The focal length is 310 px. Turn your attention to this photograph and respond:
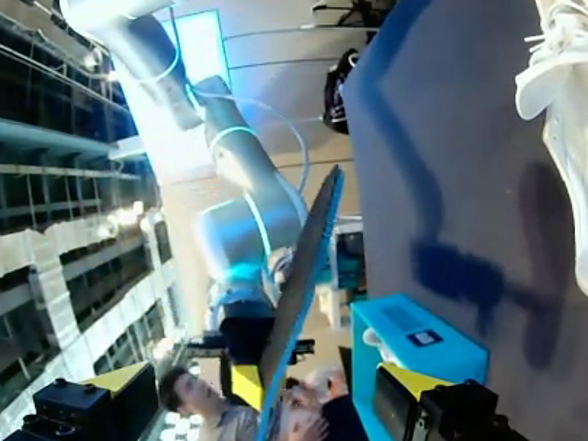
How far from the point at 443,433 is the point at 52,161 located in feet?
19.86

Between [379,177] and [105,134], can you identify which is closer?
[379,177]

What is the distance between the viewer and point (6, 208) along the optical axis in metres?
3.11

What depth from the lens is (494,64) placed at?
301 mm

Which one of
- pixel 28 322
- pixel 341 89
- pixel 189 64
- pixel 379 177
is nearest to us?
pixel 379 177

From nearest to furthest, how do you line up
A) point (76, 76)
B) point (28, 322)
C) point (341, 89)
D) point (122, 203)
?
point (341, 89) → point (28, 322) → point (76, 76) → point (122, 203)

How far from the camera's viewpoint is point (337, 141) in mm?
2352

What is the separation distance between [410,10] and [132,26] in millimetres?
476

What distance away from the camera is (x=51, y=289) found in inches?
134.14

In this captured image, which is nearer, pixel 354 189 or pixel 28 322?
pixel 354 189

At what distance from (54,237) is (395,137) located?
4949mm

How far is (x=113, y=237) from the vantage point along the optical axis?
5.48 metres

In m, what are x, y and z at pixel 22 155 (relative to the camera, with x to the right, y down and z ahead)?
(-4.389, -1.235, 3.507)

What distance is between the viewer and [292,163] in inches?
92.95

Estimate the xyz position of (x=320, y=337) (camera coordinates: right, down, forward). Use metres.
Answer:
(0.248, 1.043, 2.617)

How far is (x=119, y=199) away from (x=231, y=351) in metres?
6.80

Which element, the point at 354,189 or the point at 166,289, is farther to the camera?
the point at 166,289

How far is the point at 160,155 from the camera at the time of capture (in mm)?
1922

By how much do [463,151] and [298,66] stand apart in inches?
78.23

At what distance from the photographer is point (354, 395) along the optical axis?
2.410ft

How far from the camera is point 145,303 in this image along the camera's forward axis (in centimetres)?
568.1

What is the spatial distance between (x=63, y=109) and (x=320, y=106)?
5003mm

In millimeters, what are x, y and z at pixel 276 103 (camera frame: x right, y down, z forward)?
(-116, -880, 2193)
